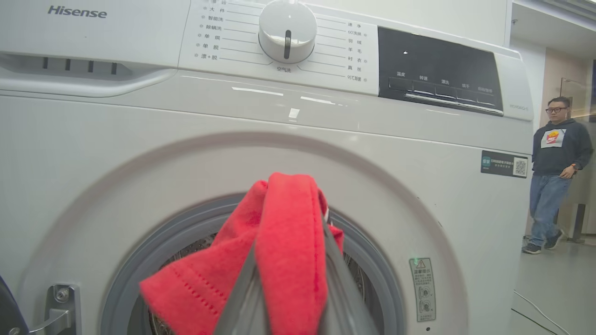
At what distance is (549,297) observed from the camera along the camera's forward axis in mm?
1320

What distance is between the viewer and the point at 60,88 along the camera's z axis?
180 millimetres

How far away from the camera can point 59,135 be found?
0.599ft

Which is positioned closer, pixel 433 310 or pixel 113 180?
pixel 113 180

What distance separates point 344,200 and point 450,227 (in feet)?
0.371

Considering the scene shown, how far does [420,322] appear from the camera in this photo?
25.2 cm

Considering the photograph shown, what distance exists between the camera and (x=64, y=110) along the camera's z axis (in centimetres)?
18.2

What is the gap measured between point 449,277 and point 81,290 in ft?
1.219

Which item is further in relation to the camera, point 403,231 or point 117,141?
point 403,231

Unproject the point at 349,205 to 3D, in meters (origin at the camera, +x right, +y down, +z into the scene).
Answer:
(0.050, 0.025, 0.225)

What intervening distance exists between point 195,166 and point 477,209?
27.9 centimetres

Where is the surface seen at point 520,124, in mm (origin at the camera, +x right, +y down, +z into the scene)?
(236, -61, 232)

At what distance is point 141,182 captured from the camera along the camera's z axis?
20.1cm

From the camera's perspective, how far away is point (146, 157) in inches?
7.67

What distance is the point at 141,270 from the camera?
8.18 inches

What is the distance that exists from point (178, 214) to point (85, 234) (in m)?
0.087
